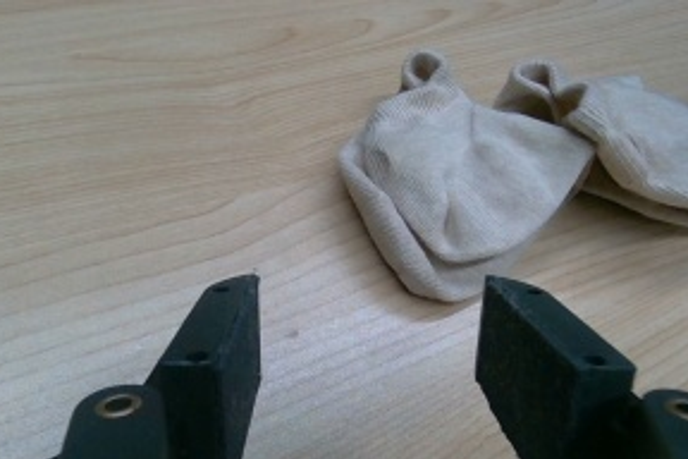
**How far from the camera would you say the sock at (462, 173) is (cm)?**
About 17.2 centimeters from the camera.

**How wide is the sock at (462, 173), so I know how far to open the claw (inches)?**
2.6 inches, roughly.

